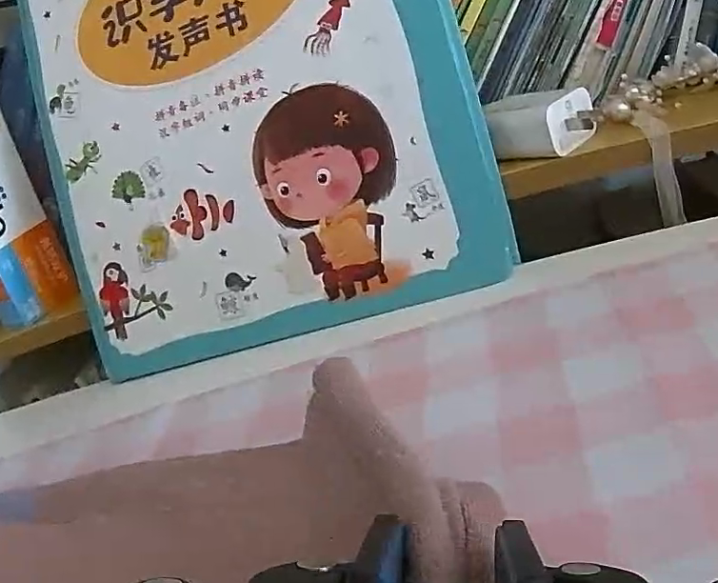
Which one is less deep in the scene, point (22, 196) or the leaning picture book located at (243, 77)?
the leaning picture book located at (243, 77)
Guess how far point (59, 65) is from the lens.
about 38.3 cm
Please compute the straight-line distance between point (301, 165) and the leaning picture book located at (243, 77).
about 5.7 cm
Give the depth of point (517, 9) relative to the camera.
about 37.2 cm
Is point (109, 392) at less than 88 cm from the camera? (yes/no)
yes
